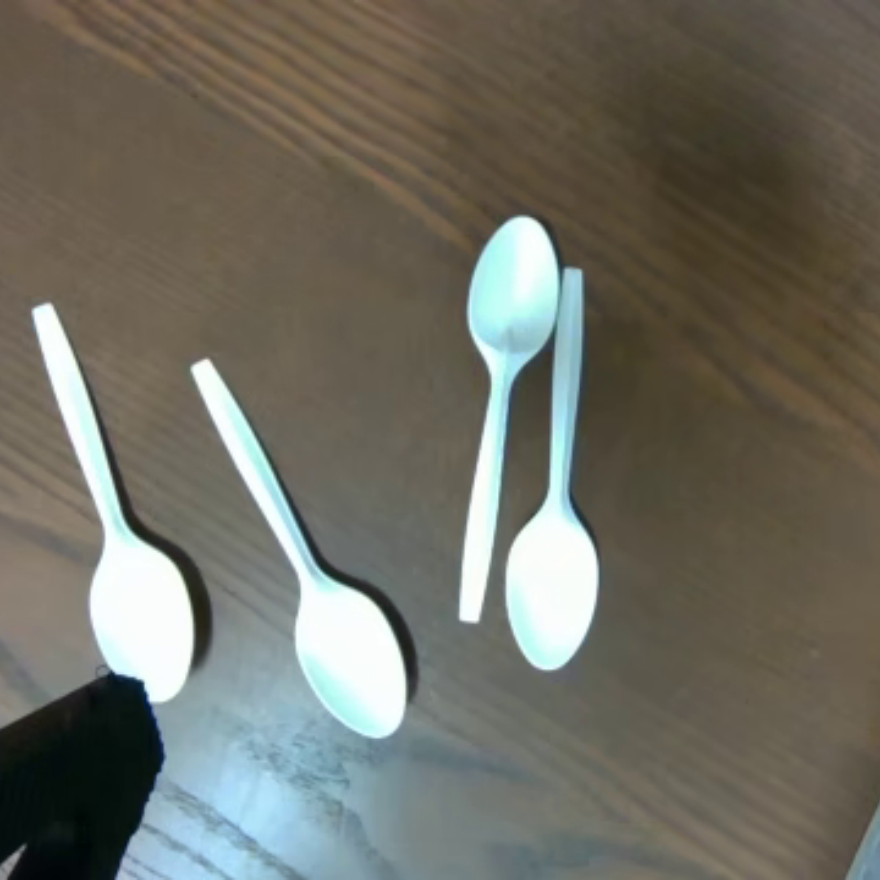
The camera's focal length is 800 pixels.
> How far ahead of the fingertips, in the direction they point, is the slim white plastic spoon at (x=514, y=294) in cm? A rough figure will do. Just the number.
25
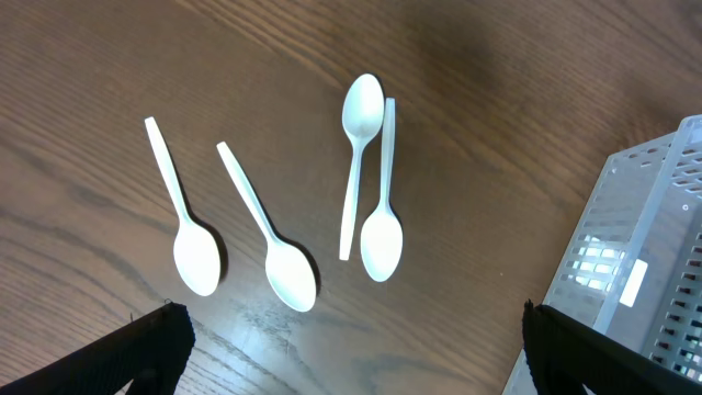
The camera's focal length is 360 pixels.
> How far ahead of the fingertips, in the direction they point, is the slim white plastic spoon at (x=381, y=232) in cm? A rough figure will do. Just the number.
20
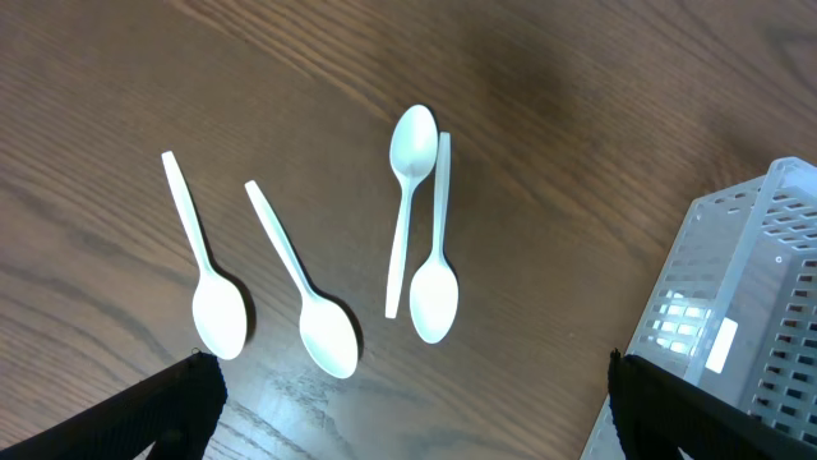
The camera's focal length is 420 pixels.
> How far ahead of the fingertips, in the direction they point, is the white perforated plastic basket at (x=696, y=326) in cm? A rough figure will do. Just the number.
15
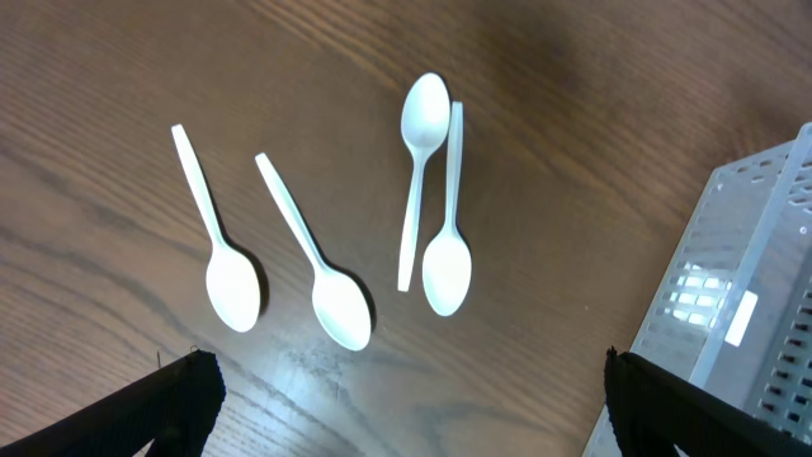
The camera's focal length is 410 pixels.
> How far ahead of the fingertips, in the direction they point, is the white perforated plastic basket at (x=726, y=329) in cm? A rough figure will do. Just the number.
12
